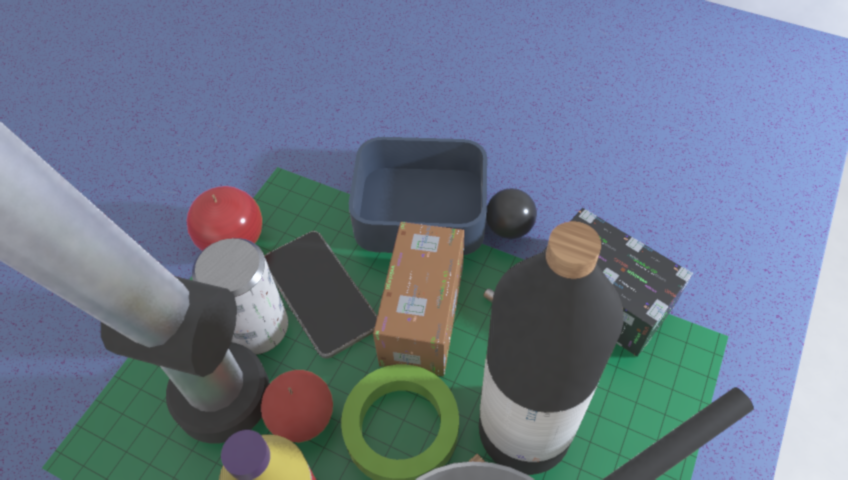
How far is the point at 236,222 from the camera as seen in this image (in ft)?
2.397

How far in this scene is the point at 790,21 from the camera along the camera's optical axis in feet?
3.234

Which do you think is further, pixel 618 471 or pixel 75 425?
pixel 75 425

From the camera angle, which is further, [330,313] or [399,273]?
[330,313]

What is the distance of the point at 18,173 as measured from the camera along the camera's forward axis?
1.085 feet

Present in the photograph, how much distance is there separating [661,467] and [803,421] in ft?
3.252

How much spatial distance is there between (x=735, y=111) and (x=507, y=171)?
0.313 metres

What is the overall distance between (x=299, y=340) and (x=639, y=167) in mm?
452

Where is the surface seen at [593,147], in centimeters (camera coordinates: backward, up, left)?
(-86.2, 11.5, -21.0)

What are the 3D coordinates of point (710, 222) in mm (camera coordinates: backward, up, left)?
(-792, 20, -327)

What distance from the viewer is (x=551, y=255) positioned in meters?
0.406

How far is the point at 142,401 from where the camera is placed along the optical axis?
2.248 feet

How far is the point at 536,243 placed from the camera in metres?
0.782

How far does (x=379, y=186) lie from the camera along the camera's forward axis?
830 mm

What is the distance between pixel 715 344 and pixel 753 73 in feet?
1.393

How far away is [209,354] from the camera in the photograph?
0.545 m

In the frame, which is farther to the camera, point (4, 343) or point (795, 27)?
point (795, 27)
